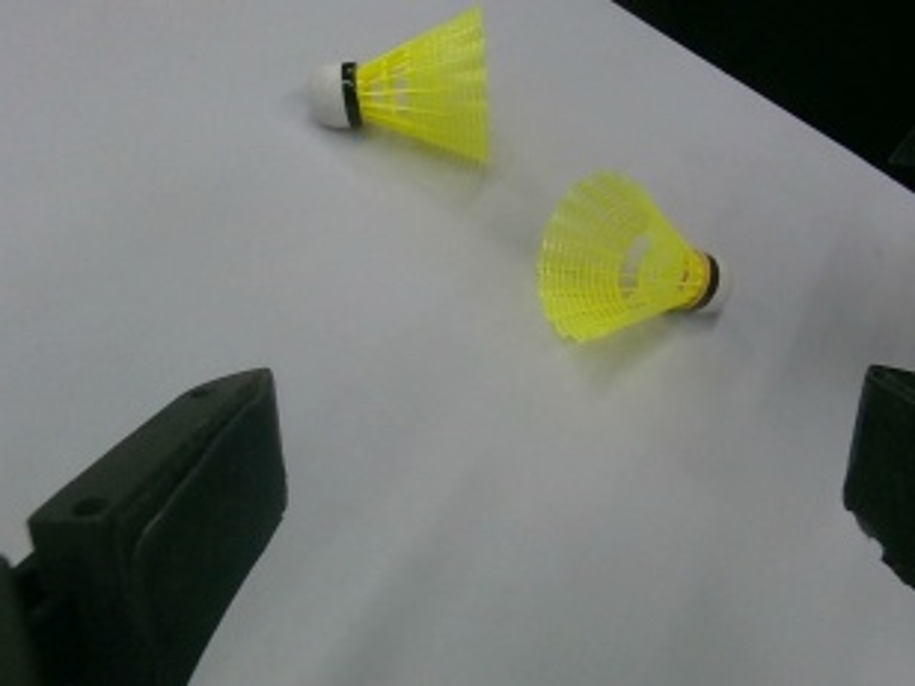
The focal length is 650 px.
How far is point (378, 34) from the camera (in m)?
0.34
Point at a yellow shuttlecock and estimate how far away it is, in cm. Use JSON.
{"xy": [414, 93], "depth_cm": 27.5}
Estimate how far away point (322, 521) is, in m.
0.20
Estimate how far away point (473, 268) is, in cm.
27.0
